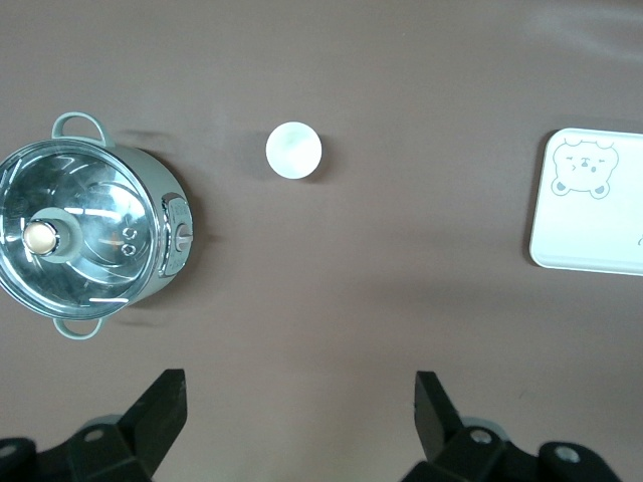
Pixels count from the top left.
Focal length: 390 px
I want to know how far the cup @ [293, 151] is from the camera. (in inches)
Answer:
22.0 in
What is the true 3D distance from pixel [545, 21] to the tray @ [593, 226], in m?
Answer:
0.327 m
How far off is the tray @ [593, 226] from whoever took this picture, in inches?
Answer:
24.5 in
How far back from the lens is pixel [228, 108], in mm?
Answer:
612 mm
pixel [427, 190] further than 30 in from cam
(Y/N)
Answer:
N
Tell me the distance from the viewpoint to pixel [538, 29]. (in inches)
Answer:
23.1 in
